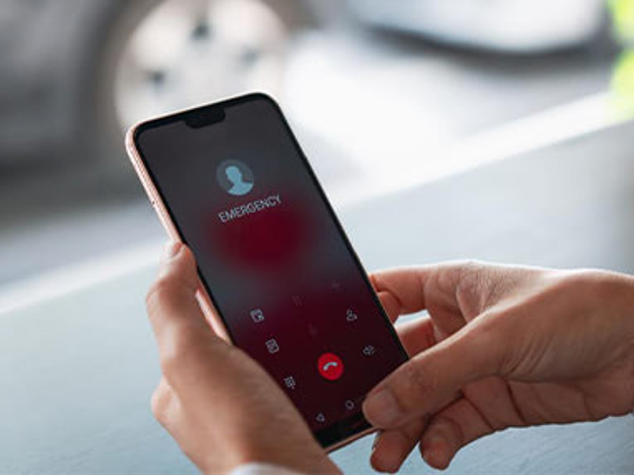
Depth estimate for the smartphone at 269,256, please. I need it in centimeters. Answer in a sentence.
The smartphone at 269,256 lies at roughly 59.5 centimeters from the camera.

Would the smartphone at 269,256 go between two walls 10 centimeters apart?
Yes

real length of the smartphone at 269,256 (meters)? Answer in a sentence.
Measured end to end, the smartphone at 269,256 is approximately 0.134 meters.

